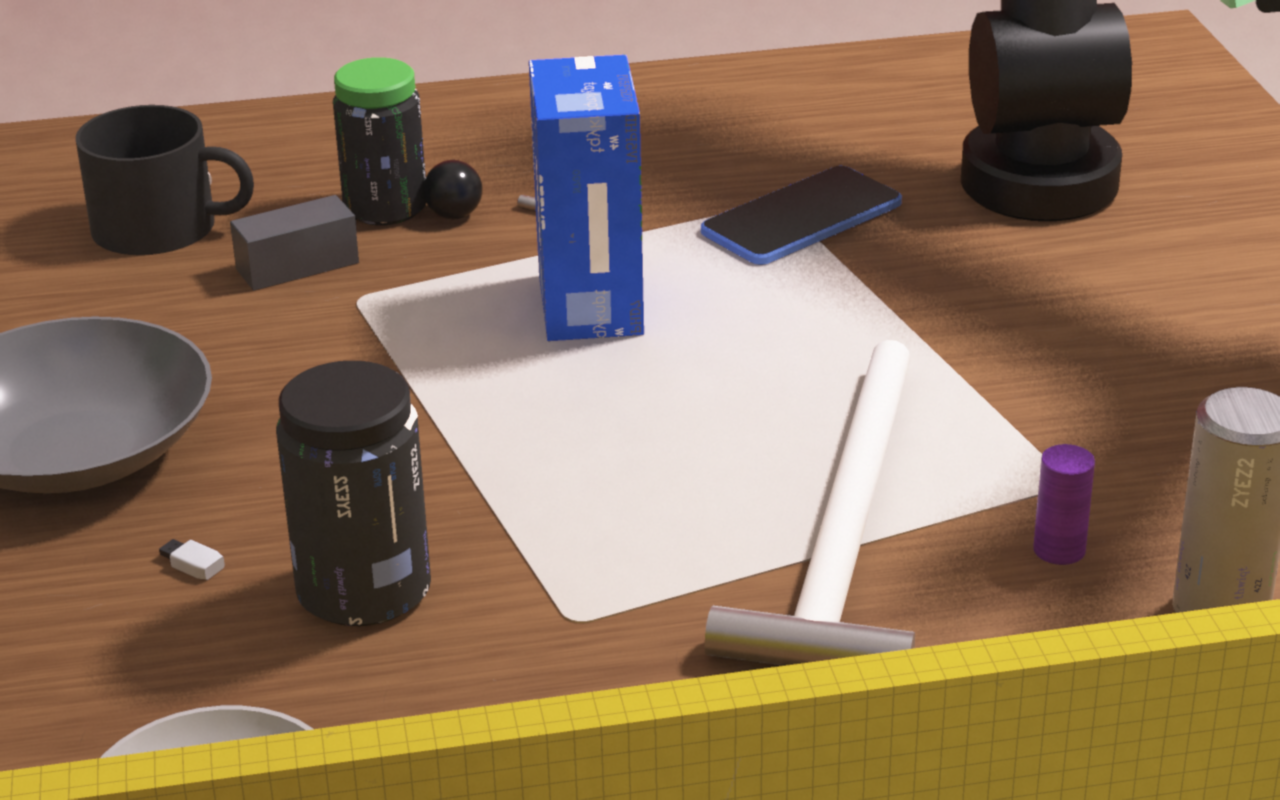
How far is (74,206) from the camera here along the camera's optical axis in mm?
1741

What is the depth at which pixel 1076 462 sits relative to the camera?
132.3 cm

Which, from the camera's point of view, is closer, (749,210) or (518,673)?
(518,673)

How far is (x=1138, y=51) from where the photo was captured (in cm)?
193.4

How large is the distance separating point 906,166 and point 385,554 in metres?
0.645

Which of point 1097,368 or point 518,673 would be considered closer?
point 518,673

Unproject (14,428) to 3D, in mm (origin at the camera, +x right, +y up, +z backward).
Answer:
(-393, -18, -1482)

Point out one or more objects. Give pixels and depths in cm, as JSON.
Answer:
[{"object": "hammer", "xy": [831, 548], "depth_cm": 132.1}, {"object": "jar", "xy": [379, 140], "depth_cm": 166.4}]

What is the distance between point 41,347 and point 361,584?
1.143 ft

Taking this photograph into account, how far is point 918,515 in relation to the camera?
1390 millimetres

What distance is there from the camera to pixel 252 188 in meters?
1.679

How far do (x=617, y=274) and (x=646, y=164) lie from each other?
0.259m

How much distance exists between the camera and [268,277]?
1.630 meters

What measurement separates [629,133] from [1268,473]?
1.542 feet

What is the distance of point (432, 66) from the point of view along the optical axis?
379.5 cm

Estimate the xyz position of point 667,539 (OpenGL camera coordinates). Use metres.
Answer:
(0.016, -0.081, -1.374)

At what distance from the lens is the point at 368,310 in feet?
5.257

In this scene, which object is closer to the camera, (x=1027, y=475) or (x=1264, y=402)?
(x=1264, y=402)
